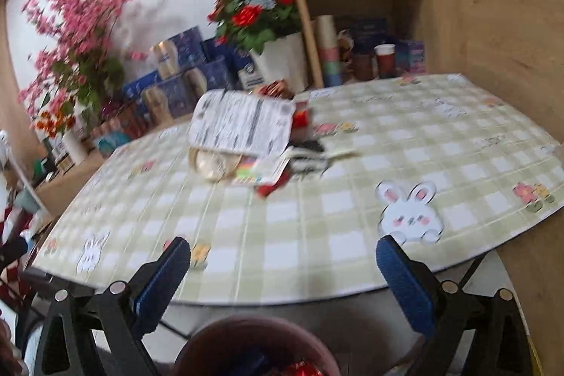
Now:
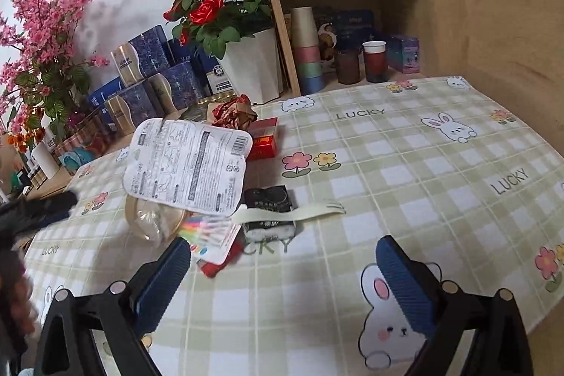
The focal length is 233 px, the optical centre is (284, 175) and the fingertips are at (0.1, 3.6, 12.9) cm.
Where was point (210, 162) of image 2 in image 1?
[263, 120]
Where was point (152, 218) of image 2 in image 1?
[214, 161]
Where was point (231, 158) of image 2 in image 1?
[280, 117]
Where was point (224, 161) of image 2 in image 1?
[274, 119]
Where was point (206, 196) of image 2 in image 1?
[261, 142]
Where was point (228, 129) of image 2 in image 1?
[276, 99]
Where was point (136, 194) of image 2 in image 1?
[199, 145]
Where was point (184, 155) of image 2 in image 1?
[243, 116]
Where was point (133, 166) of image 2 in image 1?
[196, 124]
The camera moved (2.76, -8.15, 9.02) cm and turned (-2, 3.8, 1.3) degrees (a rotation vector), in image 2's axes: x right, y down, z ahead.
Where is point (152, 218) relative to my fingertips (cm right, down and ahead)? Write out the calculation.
Match in image 1: (214, 161)
Lens distortion: too large to triangulate
Estimated depth ≈ 24.9 cm
Right of the camera ≈ -16.1 cm
Down from the camera ≈ 5.3 cm
From the fingertips = (right, down, depth) - fingertips = (-16.1, 5.3, 24.9) - (0.1, 3.6, 12.9) = (-16.2, 1.7, 12.0) cm
Is that point where the fingertips would close? no
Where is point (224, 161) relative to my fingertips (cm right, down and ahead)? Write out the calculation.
Match in image 1: (274, 119)
Lens distortion: small
Corrected for the turn = (274, 119) rotated by (2, -3.8, -1.3) degrees = (257, 110)
Shift in y = 110 - 161 = -51 px
Pixels from centre = 110 - 175 = -65 px
Depth = (focal length × move down - pixels from centre × move ahead) / shift = (233 × (-8.15) - (-65) × 9.02) / (-51) = (-1898.95 - (-586.3)) / (-51) = -1312.65 / (-51) = 25.7 cm
Right of the camera ≈ -6.8 cm
Down from the camera ≈ -1.5 cm
From the fingertips = (right, down, depth) - fingertips = (-6.8, -1.5, 25.7) - (0.1, 3.6, 12.9) = (-6.9, -5.1, 12.8) cm
Is that point where the fingertips would close? no
